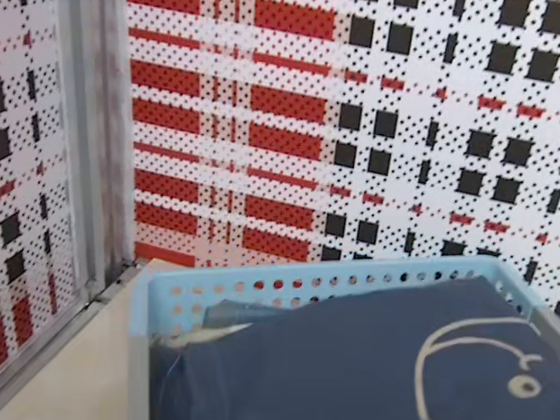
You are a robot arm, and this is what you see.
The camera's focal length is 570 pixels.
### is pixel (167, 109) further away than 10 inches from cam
yes

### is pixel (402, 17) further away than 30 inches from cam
no

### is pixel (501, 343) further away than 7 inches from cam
yes

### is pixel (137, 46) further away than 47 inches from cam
no

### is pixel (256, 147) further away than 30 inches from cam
no

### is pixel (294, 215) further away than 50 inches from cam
no

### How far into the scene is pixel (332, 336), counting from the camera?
15 inches

